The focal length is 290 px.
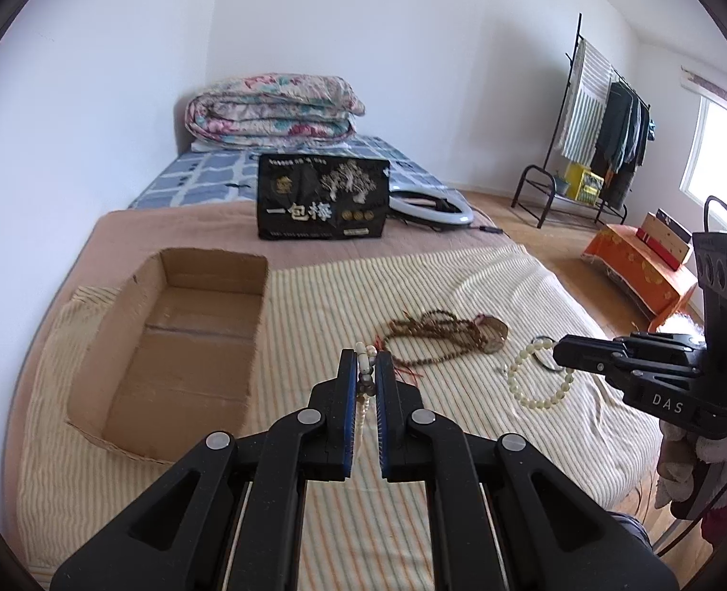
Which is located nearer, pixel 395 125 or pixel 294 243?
pixel 294 243

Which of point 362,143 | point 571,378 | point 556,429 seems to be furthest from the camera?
point 362,143

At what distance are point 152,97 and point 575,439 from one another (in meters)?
1.26

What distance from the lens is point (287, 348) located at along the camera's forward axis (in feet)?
1.06

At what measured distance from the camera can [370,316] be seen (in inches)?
15.19

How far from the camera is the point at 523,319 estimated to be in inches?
16.83

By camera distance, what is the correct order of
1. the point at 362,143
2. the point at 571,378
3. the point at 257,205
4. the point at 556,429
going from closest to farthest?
the point at 571,378
the point at 556,429
the point at 257,205
the point at 362,143

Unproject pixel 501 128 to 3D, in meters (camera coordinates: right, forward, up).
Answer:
(1.012, 1.719, 1.211)

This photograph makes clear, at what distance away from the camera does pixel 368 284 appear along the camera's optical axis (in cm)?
43.5

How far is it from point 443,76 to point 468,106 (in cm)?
27.7

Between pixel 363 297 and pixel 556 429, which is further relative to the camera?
pixel 363 297

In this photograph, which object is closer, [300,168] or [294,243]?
[300,168]

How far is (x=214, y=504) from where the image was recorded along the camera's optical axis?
46 millimetres

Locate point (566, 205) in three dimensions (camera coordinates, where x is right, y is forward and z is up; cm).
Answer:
(185.2, 211.1, 80.4)

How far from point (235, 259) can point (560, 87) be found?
2651 mm

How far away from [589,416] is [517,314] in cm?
20.7

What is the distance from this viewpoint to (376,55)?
1251 mm

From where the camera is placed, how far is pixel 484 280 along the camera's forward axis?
491mm

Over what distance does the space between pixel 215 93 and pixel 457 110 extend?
4.865 feet

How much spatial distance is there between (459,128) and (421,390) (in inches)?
75.73

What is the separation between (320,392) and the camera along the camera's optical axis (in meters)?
0.09

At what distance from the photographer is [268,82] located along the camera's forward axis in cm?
87.2

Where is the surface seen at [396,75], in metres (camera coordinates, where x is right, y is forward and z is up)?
(0.193, 1.356, 1.280)
